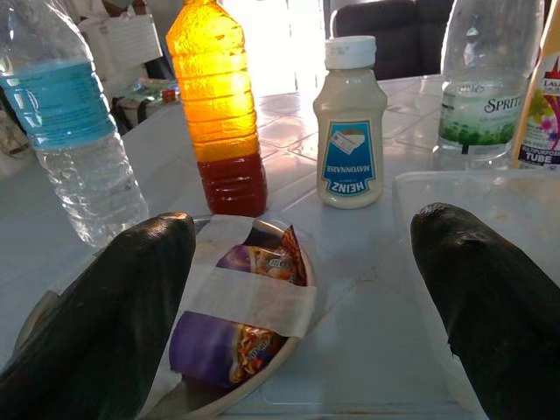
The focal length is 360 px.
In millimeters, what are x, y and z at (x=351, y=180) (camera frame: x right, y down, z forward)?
(59, -26, 310)

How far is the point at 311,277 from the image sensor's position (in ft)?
0.692

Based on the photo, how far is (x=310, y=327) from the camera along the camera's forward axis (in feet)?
0.702

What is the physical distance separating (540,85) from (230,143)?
24.6cm

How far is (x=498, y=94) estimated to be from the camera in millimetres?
272

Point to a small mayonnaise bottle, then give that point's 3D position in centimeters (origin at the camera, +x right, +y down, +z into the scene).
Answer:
(351, 122), at (5.4, -7.1, 28.7)

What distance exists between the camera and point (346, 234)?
293 millimetres

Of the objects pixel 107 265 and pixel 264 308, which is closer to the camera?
pixel 107 265

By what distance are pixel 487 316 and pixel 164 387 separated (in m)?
0.154

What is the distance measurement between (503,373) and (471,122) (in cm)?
27.0

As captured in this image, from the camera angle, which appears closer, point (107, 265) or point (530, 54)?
point (107, 265)

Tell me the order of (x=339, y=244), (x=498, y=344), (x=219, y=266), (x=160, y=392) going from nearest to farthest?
(x=498, y=344) → (x=160, y=392) → (x=219, y=266) → (x=339, y=244)

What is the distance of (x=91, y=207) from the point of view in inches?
11.35

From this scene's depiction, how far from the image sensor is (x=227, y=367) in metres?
0.167

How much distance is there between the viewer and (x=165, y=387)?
169 millimetres

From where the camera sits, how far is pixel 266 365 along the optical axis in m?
0.165

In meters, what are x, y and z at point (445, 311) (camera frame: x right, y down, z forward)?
(0.037, 0.023, 0.081)

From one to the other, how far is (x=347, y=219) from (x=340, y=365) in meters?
0.146
